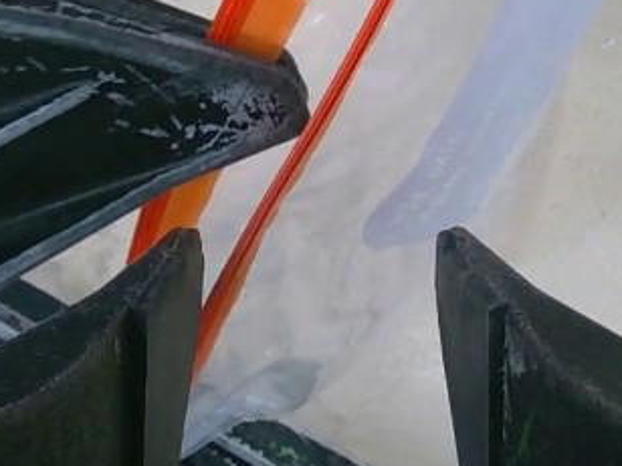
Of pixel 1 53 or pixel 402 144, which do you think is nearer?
pixel 1 53

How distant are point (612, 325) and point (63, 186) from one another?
0.278 meters

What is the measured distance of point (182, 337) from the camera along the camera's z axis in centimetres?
12.6

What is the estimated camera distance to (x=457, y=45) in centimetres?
37.5

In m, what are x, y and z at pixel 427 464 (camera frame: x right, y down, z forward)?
(0.058, 0.116, 0.409)

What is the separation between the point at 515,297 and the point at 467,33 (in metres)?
0.288

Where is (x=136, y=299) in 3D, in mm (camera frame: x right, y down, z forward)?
(-23, 9, 108)

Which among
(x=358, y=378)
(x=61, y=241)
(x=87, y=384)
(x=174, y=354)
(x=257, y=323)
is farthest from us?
(x=257, y=323)

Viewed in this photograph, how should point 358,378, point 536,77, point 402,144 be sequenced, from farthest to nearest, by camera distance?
1. point 358,378
2. point 402,144
3. point 536,77

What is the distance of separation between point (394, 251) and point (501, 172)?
7.0 cm

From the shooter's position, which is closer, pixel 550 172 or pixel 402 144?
pixel 550 172

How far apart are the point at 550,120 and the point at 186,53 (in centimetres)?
26.2

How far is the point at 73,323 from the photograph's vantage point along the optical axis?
0.326ft

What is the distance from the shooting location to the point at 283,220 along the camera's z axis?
0.443 meters

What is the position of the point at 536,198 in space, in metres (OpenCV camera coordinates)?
(0.103, -0.016, 0.363)

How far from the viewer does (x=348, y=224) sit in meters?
0.420

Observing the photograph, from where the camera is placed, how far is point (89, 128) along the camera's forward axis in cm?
13.4

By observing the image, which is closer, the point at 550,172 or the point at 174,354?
the point at 174,354

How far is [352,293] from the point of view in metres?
0.422

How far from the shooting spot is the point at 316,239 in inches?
16.98

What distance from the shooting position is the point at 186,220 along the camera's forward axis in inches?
6.36

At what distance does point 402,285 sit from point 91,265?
0.229 meters
